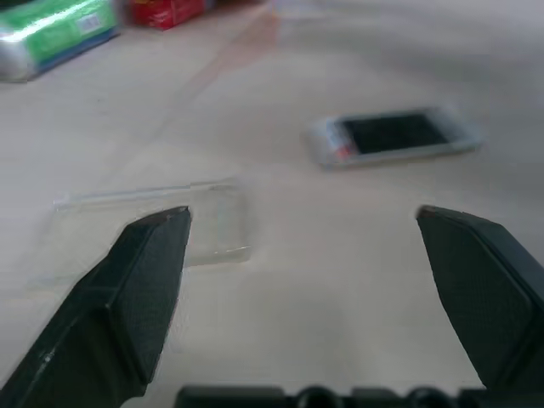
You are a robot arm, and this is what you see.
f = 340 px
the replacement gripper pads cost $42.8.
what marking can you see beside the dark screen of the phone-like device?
there's a small red mark near its left end.

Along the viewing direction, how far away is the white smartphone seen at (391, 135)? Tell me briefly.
Along the camera's viewing axis, the white smartphone seen at (391, 135) is 25.5 cm out.

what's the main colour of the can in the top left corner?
green

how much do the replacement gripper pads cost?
$42.8

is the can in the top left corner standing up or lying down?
it's lying on its side.

